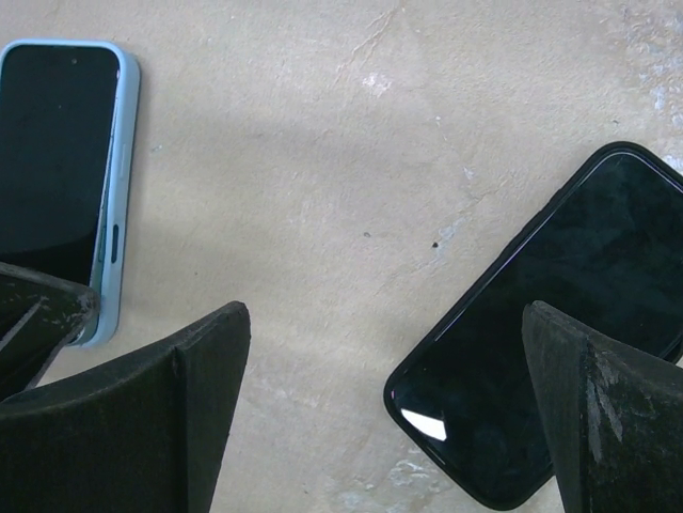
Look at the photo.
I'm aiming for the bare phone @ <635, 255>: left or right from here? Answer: From what I can see, right.
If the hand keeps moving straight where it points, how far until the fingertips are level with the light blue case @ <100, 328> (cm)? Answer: Around 3.5 cm forward.
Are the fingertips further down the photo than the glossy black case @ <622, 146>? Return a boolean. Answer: True.
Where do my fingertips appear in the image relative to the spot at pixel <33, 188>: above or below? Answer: In the image, the fingertips are below the spot at pixel <33, 188>.
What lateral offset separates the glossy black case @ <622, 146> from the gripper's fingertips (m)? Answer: It's 0.093 m to the right.
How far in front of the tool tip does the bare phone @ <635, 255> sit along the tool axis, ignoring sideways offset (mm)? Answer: 33 mm more.
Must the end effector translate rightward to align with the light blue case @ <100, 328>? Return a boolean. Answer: false
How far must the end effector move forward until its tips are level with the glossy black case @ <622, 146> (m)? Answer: Something like 0.068 m.
